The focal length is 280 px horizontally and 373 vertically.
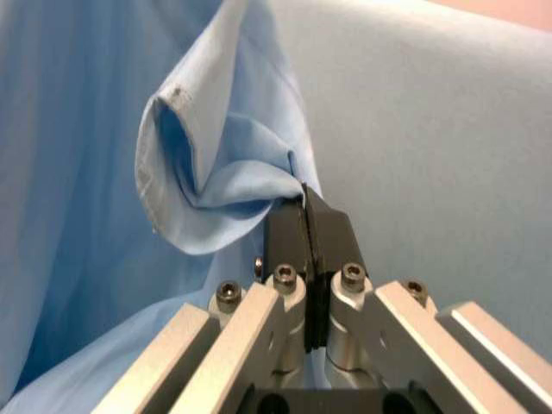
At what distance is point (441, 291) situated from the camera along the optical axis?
1.515 feet

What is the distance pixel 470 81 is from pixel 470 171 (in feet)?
0.316

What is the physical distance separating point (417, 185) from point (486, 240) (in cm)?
11.3

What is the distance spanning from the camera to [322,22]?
0.516m

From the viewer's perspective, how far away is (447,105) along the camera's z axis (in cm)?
41.9

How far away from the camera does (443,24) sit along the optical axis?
0.427m

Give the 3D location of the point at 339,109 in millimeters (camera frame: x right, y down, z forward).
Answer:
(123, -133, 520)

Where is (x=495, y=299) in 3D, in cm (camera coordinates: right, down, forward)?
(33.2, 10.6, 41.5)

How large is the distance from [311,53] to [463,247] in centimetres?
35.9

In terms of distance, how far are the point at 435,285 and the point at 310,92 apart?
1.116 ft

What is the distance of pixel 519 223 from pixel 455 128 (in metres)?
0.130

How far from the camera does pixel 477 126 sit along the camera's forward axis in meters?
0.399

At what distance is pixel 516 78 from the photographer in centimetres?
37.6

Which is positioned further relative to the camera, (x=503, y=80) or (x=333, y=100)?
(x=333, y=100)

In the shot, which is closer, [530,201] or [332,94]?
[530,201]

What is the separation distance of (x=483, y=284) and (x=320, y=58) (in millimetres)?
389

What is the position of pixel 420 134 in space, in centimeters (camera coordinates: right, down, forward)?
(23.4, -8.4, 44.5)

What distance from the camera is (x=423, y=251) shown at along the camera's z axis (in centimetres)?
47.0

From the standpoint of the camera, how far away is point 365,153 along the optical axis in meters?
0.504

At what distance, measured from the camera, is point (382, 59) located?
466 mm
